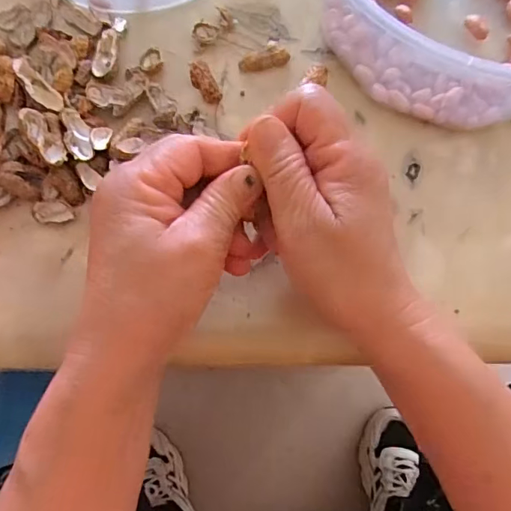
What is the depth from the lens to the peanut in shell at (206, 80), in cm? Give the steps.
Edge pixels: (193, 61), (216, 104)
True span parallel to the image plane ≈ 3.1 cm
Span in pixels = √((216 - 193)² + (104 - 61)²) = 49 px
Focal length ≈ 470 px
Depth = focal length · true span / span in pixels = 470 · 3.1 / 49 = 29.7 cm
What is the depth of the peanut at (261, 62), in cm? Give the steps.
Edge pixels: (238, 65), (290, 55)
True span parallel to the image plane ≈ 3.4 cm
Span in pixels = √((290 - 238)² + (65 - 55)²) = 53 px
Depth = focal length · true span / span in pixels = 470 · 3.4 / 53 = 30.2 cm
